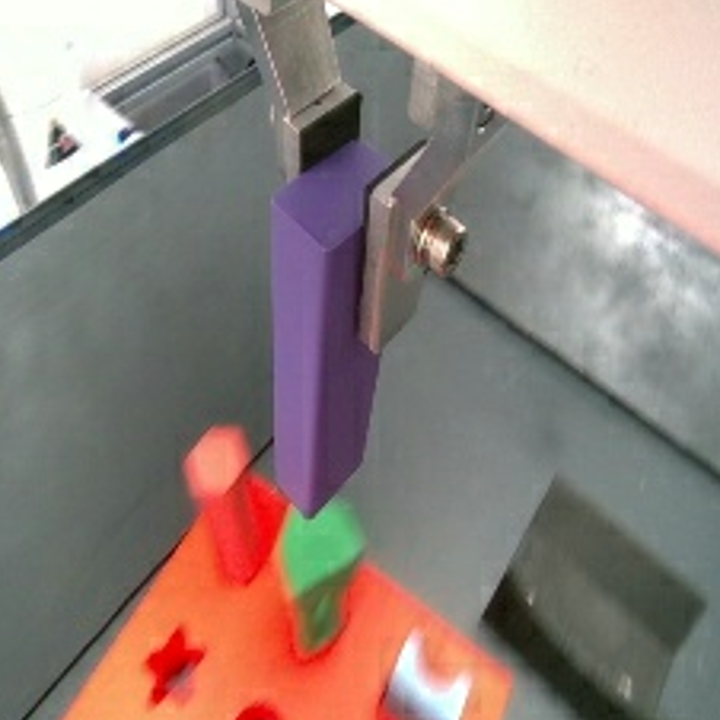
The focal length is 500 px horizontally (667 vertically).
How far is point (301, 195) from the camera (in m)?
0.14
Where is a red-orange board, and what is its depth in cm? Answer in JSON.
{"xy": [129, 715], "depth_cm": 31.3}
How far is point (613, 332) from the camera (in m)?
0.48
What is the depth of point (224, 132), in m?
0.44
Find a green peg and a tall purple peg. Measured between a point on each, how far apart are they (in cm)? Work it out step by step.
Green peg: pixel (320, 581), depth: about 25.1 cm
Tall purple peg: pixel (320, 345), depth: about 14.3 cm
Gap in the image plane: about 8.2 cm
Depth gap = 25.1 - 14.3 = 10.8 cm
Straight-line distance = sqrt(gap in the image plane^2 + depth gap^2) = sqrt(8.2^2 + 10.8^2) = 13.6 cm
